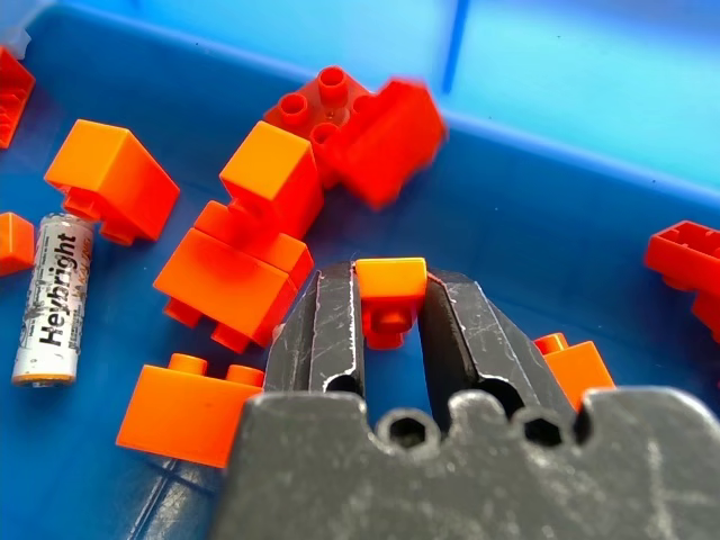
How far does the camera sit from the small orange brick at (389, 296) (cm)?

9.5cm from the camera.

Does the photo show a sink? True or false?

false

